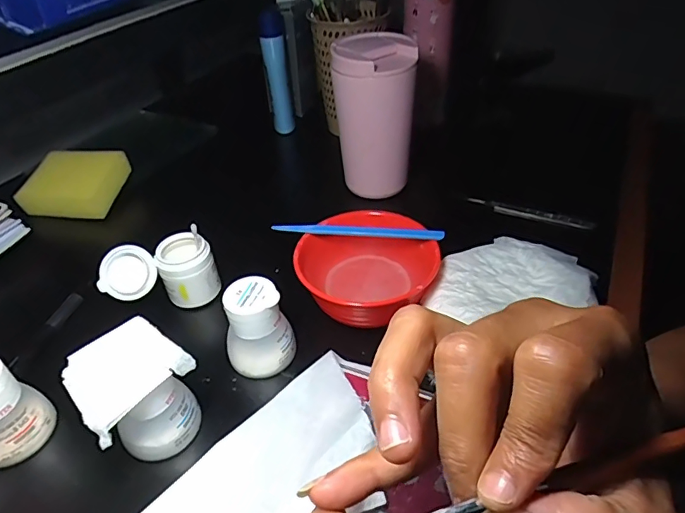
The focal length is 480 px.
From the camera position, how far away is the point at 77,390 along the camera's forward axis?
27.6cm

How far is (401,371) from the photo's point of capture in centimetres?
15.2

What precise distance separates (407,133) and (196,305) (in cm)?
25.7

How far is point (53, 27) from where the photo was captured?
40.6cm

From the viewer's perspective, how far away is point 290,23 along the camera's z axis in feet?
2.012

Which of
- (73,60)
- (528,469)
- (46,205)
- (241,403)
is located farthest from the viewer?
(73,60)

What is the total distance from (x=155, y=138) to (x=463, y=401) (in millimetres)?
631

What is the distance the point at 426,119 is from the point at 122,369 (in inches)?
20.20

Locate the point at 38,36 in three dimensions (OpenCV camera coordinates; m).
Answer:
(-0.259, -0.188, 0.413)

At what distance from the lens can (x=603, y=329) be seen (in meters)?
0.154

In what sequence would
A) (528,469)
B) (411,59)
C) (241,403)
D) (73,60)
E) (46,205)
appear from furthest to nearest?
1. (73,60)
2. (46,205)
3. (411,59)
4. (241,403)
5. (528,469)

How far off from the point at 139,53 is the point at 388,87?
49.0cm

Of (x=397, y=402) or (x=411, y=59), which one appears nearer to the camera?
(x=397, y=402)

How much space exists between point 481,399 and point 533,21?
0.659m

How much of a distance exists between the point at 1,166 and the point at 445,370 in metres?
0.616

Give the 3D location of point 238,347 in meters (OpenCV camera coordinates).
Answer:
(-0.077, 0.067, 0.357)

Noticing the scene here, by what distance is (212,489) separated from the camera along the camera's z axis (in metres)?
0.288

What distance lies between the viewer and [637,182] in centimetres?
101.0

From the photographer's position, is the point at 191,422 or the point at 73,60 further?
the point at 73,60

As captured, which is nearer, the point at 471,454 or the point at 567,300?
the point at 471,454

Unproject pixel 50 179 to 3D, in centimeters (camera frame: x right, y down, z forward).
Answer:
(-31.1, -8.2, 51.5)

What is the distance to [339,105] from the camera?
46.8 cm

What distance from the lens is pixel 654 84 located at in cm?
70.7
